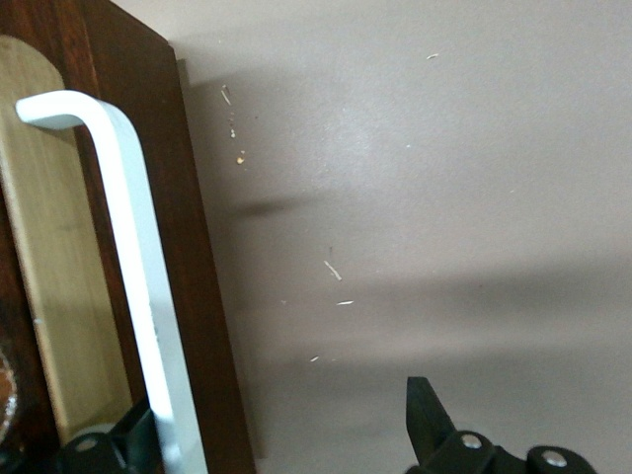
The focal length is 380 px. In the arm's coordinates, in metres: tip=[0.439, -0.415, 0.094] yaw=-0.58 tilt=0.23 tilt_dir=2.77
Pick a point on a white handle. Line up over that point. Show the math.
White handle: pixel (60, 109)
Spot straight below the gripper: (337, 311)
Offset right in the picture ≈ -0.068 m
Offset up in the picture ≈ 0.112 m
Picture right, in the arm's axes = (cos(yaw), sin(yaw)) = (cos(-0.58), sin(-0.58)) = (0.836, -0.548)
Picture up, in the arm's axes = (-sin(yaw), cos(yaw)) = (0.548, 0.836)
Move = offset right × picture right + offset up × picture up = -0.068 × (0.836, -0.548) + 0.112 × (0.548, 0.836) = (0.005, 0.131) m
Goal = tip + move = (0.439, -0.415) + (0.005, 0.131) = (0.444, -0.284) m
Distance to move = √(0.005² + 0.131²) = 0.131 m
Already lined up (within 0.02 m)? 0.131 ≥ 0.02, so no
